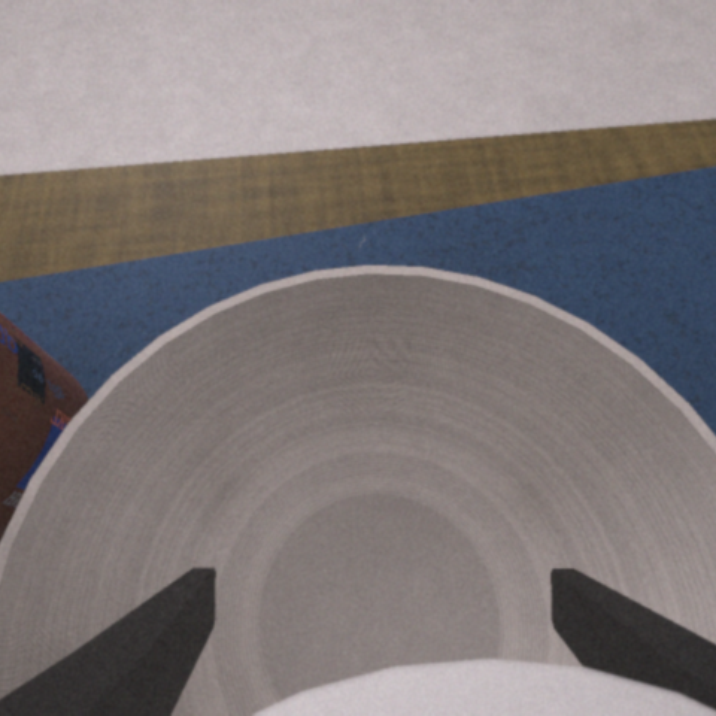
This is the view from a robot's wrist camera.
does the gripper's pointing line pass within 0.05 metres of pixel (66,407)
no
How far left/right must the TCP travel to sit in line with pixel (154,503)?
left 0.069 metres
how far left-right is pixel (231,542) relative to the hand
left 0.048 metres
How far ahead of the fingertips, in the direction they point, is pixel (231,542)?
0.038 metres
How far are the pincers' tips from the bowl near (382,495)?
0.049 metres
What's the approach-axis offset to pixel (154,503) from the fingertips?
0.024 metres
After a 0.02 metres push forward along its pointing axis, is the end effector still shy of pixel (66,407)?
yes
